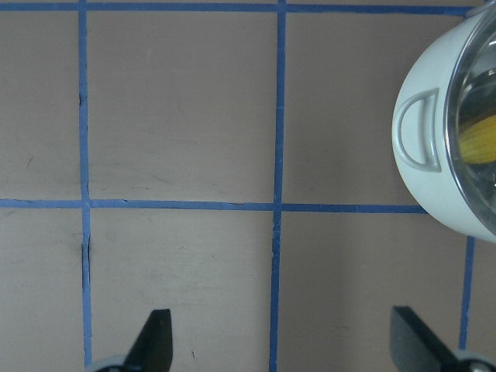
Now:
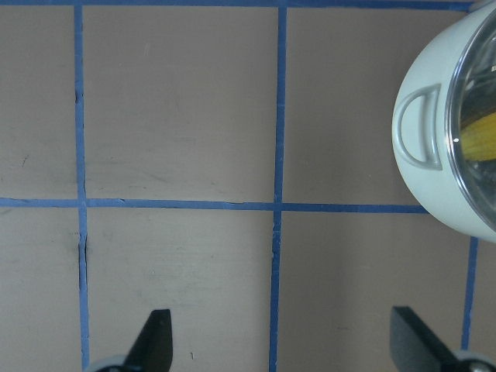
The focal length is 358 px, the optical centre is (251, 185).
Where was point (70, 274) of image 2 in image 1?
[74, 274]
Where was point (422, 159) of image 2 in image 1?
[422, 161]
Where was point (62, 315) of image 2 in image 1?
[65, 314]
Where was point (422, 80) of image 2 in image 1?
[421, 84]
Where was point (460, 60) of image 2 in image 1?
[457, 64]
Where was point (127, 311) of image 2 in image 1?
[129, 311]
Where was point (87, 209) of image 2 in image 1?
[91, 210]
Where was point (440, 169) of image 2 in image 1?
[439, 171]
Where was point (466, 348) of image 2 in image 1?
[463, 347]
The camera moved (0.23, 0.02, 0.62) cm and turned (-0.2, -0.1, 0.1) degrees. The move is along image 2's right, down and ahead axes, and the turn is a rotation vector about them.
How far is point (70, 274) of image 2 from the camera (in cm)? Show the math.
In image 1: (74, 274)
Lens distortion: small
With the camera's turn undone = (74, 274) rotated by (0.2, 0.1, -0.1) degrees = (75, 273)
Parallax in x = 75 - 70 = 5 px, too small to triangulate
Depth ≈ 44.5 cm
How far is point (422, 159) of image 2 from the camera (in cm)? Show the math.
In image 1: (422, 161)
Lens distortion: small
With the camera's turn undone = (422, 161) rotated by (0.2, 0.1, -0.1) degrees = (423, 159)
Parallax in x = 423 - 422 = 1 px, too small to triangulate
Depth ≈ 32.1 cm
